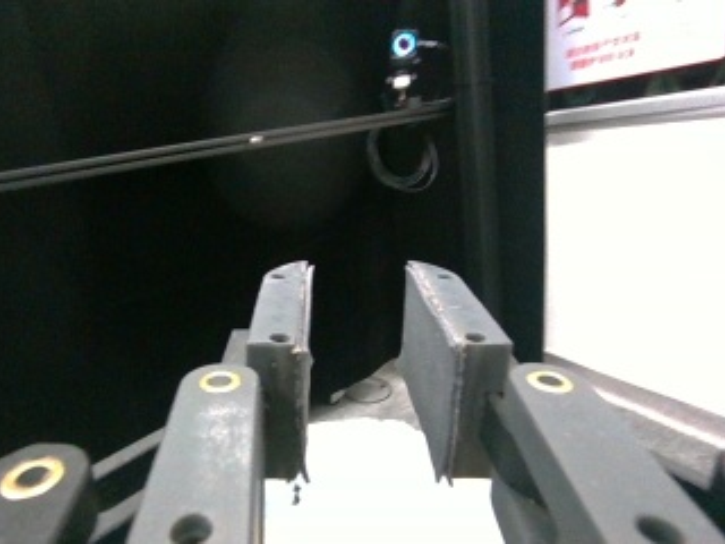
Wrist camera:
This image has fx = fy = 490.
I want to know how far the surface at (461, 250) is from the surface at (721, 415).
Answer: 2.9 ft
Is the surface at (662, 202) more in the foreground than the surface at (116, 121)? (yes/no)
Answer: No
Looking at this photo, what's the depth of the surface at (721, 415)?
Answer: 5.0 ft
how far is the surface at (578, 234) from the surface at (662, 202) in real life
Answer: 0.9 ft
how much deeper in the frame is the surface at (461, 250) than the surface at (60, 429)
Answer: 1.9 ft
